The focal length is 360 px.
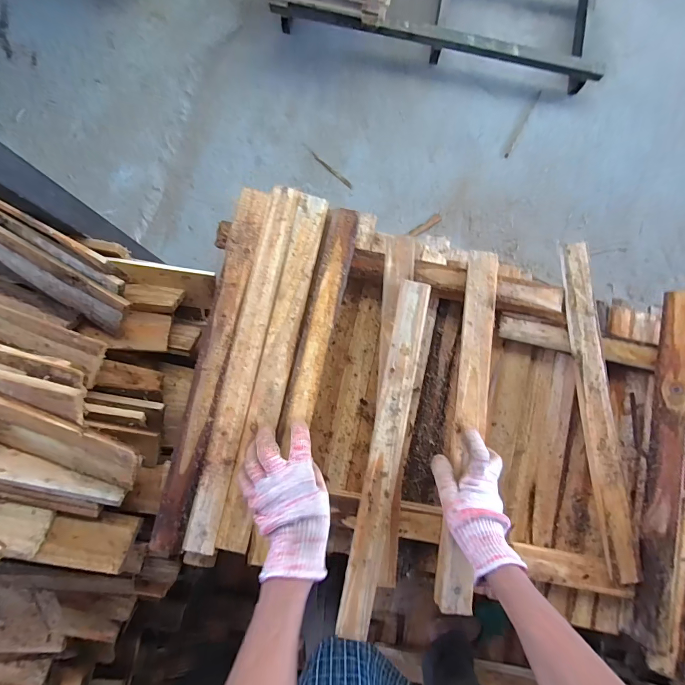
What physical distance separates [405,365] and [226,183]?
1466 mm

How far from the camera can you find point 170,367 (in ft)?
2.15

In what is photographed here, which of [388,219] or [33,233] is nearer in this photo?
[33,233]

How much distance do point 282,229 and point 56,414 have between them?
0.38 metres

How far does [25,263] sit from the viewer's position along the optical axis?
0.55 meters

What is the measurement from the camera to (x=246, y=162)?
161.6 cm

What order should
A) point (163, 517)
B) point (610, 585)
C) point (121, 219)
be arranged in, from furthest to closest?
point (121, 219)
point (610, 585)
point (163, 517)

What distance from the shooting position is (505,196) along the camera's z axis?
171.4 centimetres

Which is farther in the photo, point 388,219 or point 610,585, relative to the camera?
point 388,219

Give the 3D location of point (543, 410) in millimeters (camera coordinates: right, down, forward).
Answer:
(322, 109, 583)

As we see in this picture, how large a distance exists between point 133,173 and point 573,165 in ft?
6.64

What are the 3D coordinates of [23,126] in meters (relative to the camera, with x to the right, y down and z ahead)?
(-1.289, -0.871, 1.473)

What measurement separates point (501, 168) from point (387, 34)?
0.78 metres

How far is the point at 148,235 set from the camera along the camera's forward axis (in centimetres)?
155.1

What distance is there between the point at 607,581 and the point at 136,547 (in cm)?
70.3

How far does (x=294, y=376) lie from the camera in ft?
1.65

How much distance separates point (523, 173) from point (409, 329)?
163.7 cm

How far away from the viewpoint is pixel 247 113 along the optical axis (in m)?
1.64

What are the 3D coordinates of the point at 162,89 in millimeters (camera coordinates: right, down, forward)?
(-812, -1143, 1646)

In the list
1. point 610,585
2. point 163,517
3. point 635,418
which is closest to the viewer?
point 163,517

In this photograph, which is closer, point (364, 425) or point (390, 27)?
point (364, 425)

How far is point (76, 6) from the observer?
5.212 feet

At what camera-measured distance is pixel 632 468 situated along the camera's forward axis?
0.58m
